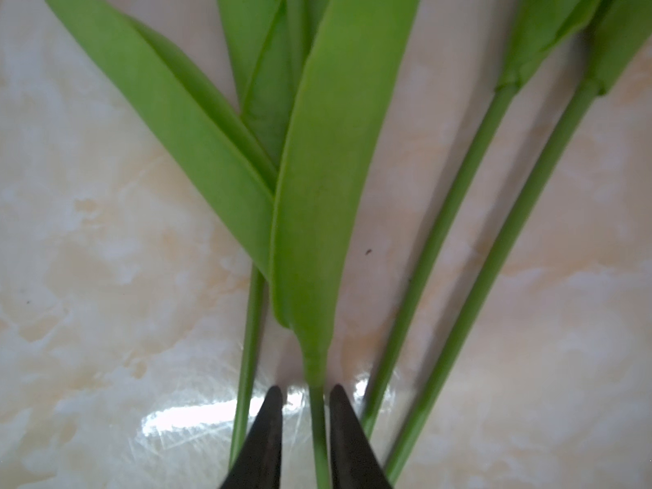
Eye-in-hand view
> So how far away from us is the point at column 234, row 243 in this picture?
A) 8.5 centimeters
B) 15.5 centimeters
A) 8.5 centimeters
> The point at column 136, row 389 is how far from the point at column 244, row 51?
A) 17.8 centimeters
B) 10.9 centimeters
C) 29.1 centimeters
B) 10.9 centimeters
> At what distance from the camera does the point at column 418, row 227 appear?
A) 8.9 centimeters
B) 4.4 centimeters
A) 8.9 centimeters
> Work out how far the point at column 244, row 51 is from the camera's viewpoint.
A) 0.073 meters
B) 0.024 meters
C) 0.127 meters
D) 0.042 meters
A) 0.073 meters
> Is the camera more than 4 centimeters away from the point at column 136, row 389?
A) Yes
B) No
A) Yes
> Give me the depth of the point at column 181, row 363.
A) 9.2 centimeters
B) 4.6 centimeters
A) 9.2 centimeters
